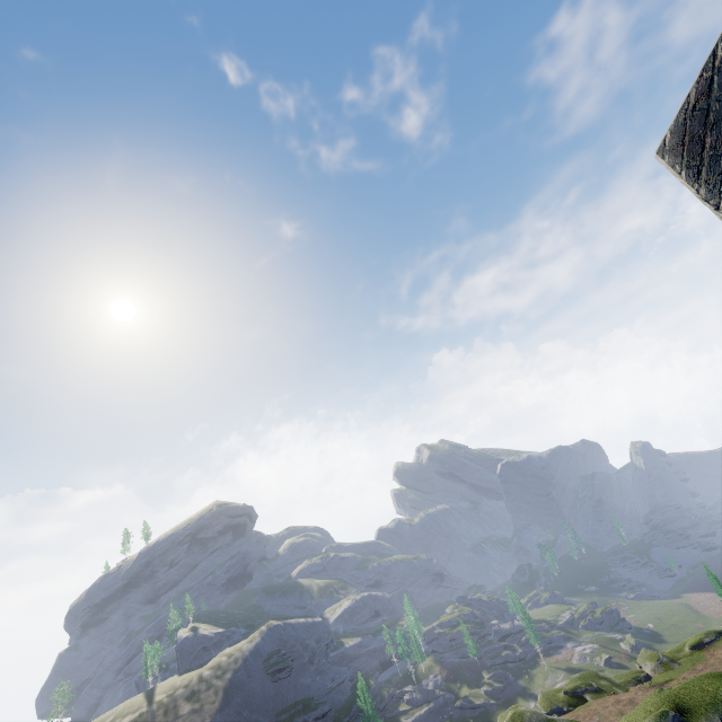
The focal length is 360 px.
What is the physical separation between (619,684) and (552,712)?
33.1 ft

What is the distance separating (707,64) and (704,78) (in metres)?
0.10

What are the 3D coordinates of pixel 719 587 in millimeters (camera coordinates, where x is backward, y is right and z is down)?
(-76938, 76336, 48206)

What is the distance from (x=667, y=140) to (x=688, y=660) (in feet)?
239

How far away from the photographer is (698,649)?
161ft

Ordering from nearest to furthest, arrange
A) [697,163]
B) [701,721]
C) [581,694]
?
[697,163] → [701,721] → [581,694]

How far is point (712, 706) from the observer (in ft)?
78.6

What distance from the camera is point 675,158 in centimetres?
362

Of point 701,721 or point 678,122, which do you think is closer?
point 678,122

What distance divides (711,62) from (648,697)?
132 feet

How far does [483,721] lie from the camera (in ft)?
259

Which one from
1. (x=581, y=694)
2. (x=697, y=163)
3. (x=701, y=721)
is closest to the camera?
(x=697, y=163)

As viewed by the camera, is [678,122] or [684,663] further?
[684,663]

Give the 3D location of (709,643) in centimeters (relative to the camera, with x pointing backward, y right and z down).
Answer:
(-4953, 4775, 3877)

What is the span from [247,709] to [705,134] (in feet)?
371

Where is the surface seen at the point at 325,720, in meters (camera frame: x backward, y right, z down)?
(-78.88, -7.76, 78.51)

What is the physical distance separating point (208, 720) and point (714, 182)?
110 metres

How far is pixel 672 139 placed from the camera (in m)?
3.61

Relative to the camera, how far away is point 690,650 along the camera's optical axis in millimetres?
49406

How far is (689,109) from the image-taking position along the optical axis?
11.4 feet

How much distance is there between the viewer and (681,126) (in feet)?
11.6

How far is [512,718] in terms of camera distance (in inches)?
1216

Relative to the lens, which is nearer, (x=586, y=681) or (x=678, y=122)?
(x=678, y=122)
